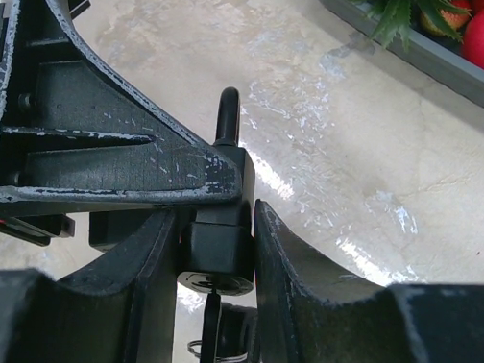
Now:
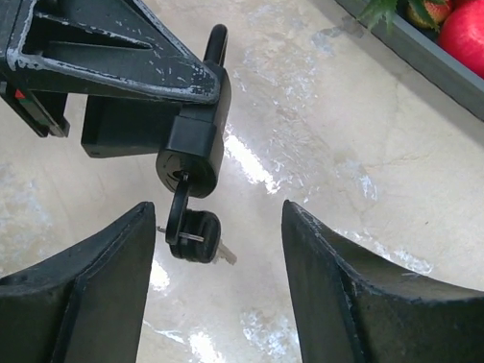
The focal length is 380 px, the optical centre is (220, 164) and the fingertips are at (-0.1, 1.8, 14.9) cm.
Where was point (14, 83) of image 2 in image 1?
out of view
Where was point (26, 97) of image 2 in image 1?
[11, 222]
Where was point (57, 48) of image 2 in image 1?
[36, 161]
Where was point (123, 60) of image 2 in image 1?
[118, 164]
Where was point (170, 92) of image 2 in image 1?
[181, 197]
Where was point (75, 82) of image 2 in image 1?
[63, 205]
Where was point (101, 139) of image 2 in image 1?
[111, 235]
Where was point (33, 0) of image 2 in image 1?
out of view
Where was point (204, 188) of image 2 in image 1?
[239, 290]
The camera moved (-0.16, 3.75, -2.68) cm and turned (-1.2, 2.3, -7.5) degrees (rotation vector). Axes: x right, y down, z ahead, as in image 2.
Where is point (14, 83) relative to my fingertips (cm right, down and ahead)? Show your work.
Match in image 1: out of view, so can't triangulate
Depth ≈ 15.4 cm
Right of the camera ≈ -8.5 cm
Down from the camera ≈ -3.3 cm
Offset = (right, down, depth) - fingertips = (-8.5, -3.3, 15.4) - (-0.1, 1.8, 14.9) = (-8.4, -5.1, 0.5) cm
Between the fingers? no
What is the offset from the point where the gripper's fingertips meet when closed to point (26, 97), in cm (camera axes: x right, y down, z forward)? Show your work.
Match in image 1: (11, 222)
Lens distortion: small
Corrected for the turn = (11, 222) rotated by (1.2, -2.3, 7.5) degrees = (-14, 186)
Disparity in y = 186 - 97 = 89 px
Pixels from centre = 186 - 164 = 22 px
Depth = (focal length * move down - pixels from centre * move ahead) / disparity = (380 * 3.75 - 22 * (-2.68)) / 89 = (1425 - (-58.96)) / 89 = 1483.96 / 89 = 16.7 cm
Right of the camera = (x - centre x) * depth / focal length = (26 - 220) * 16.7 / 380 = -8.5 cm
Down from the camera = (y - centre y) * depth / focal length = (97 - 164) * 16.7 / 380 = -2.9 cm
Offset = (right, down, depth) - fingertips = (-8.5, -2.9, 16.7) - (-0.1, 1.8, 14.9) = (-8.4, -4.7, 1.8) cm
Between the fingers? no
